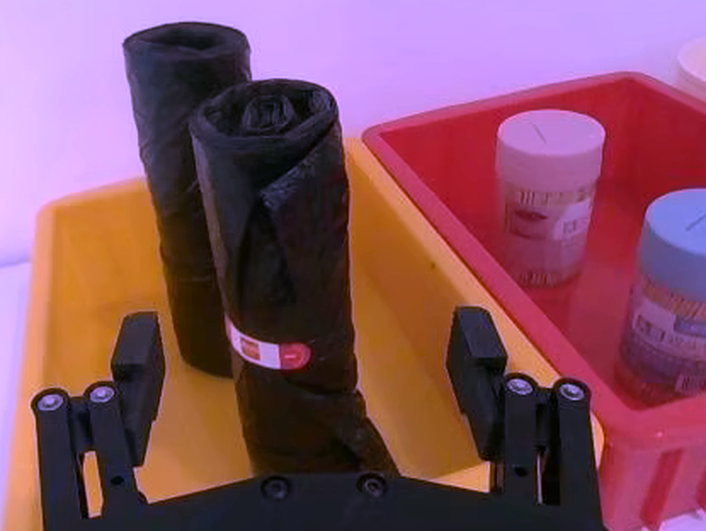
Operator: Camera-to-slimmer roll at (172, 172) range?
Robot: 26.2 cm
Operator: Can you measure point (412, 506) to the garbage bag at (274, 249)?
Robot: 8.4 cm
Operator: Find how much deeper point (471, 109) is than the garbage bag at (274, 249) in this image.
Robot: 23.4 cm
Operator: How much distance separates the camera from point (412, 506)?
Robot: 11.2 cm
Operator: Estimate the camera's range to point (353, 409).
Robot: 23.0 cm
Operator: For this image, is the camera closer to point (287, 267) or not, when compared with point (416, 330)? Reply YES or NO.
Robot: YES
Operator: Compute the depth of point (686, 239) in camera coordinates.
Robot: 26.3 cm
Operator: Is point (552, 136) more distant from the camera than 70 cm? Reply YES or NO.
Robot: NO
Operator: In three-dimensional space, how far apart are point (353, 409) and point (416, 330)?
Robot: 10.6 cm
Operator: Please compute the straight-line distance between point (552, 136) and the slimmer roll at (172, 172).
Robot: 18.8 cm
